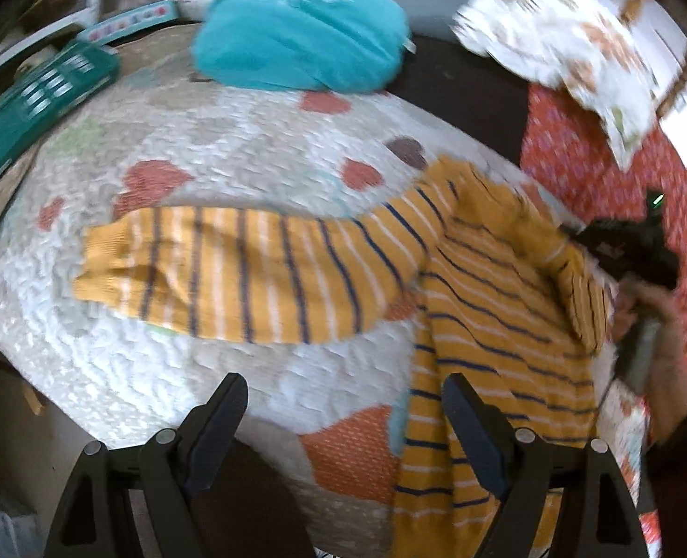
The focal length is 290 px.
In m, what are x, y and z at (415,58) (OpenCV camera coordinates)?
(0.149, -0.467, 0.458)

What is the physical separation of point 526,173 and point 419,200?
45.6 cm

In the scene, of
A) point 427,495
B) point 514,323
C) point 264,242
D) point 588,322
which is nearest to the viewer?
point 427,495

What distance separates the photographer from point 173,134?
28.7 cm

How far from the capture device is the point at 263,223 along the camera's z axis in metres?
0.25

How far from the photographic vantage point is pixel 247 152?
31.0 cm

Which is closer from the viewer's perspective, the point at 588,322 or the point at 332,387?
the point at 332,387

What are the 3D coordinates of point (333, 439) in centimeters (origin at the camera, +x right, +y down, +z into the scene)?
(-0.8, 12.1, 19.3)

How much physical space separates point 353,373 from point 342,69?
1.470ft

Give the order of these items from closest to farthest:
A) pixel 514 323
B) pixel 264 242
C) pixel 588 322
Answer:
1. pixel 264 242
2. pixel 514 323
3. pixel 588 322

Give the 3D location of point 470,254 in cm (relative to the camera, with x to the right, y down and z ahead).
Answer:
(14.7, -3.0, 30.8)

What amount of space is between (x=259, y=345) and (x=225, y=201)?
0.15 metres

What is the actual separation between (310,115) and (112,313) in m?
0.37

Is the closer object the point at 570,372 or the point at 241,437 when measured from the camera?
the point at 241,437

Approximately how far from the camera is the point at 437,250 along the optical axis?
0.907ft

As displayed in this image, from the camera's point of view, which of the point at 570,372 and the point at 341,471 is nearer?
the point at 341,471

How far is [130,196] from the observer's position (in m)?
0.23

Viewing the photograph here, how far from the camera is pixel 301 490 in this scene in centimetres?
17.9

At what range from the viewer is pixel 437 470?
0.590 feet

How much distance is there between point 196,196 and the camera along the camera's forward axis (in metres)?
0.26

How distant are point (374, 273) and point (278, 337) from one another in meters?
0.10

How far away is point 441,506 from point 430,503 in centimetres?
1.1

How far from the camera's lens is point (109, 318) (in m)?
0.18
